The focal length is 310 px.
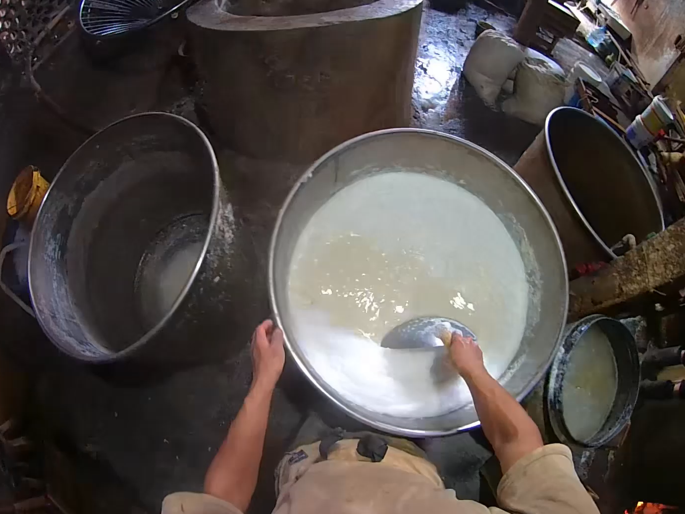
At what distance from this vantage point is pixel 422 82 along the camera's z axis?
1.938 m

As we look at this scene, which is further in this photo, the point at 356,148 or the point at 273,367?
the point at 356,148

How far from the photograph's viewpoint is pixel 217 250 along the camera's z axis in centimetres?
74.1

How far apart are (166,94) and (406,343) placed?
215.9cm

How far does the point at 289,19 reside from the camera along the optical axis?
32.50 inches

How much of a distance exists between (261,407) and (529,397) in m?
0.708

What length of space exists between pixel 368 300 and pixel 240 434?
516 millimetres

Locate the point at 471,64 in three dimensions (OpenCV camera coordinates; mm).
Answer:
(1002, -1516, 1900)

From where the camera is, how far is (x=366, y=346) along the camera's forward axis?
79.8 centimetres

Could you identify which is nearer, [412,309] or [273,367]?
[273,367]

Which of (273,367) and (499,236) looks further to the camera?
(499,236)

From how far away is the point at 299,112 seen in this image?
1.163 meters

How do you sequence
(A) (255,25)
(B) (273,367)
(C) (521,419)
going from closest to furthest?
(C) (521,419), (B) (273,367), (A) (255,25)

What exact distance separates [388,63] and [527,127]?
169.5 cm

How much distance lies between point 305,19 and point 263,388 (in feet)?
3.558

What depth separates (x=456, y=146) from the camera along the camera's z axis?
81.1 cm

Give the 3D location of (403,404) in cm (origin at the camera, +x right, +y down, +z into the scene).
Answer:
(14.6, 36.4, 68.0)

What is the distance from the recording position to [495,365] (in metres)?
0.757

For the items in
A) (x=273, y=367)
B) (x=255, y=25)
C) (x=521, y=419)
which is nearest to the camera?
(x=521, y=419)

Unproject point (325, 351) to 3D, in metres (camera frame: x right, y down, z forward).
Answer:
(-0.047, 0.255, 0.800)

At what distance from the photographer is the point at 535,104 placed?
1.586 m

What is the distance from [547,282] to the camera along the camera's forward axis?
28.70 inches

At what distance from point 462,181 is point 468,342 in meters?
0.532
